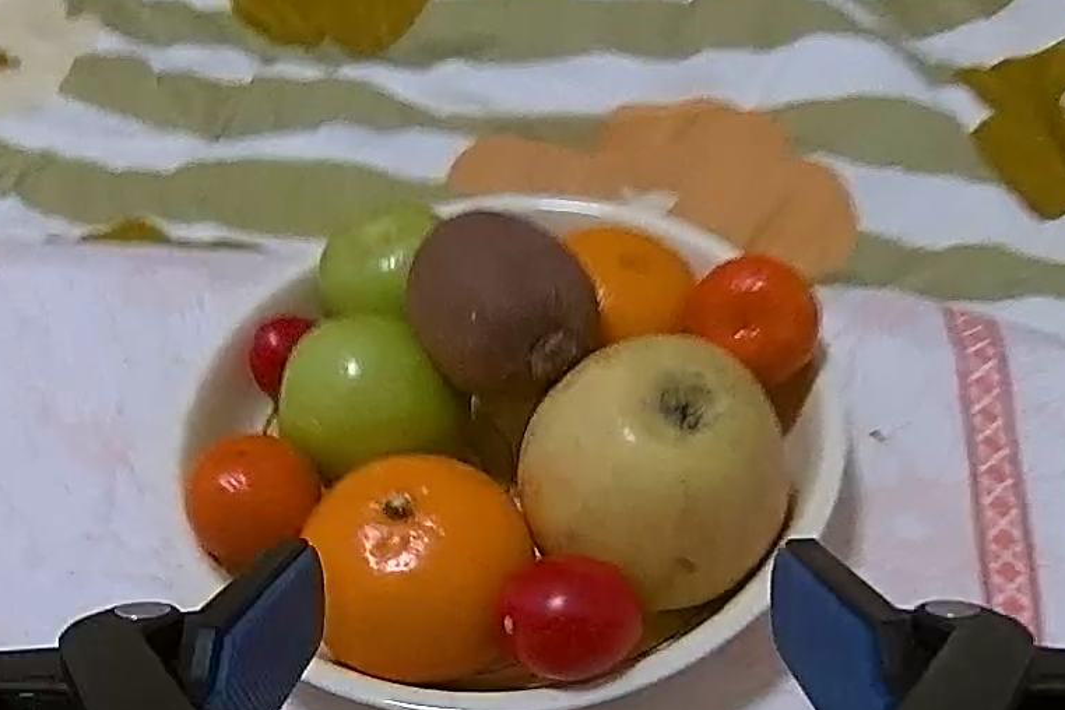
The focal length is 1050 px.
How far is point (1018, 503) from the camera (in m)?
0.298
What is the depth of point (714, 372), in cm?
26.1
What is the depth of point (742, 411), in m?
0.256
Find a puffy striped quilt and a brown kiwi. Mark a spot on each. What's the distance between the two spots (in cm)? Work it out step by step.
Puffy striped quilt: pixel (154, 48), depth ≈ 94.5 cm
Brown kiwi: pixel (503, 306), depth ≈ 27.5 cm
Gap in the image plane ≈ 44.6 cm
Depth gap = 94.5 - 27.5 = 67.0 cm
Straight-line distance = √(gap in the image plane² + depth gap²) = √(44.6² + 67.0²) = 80.5 cm
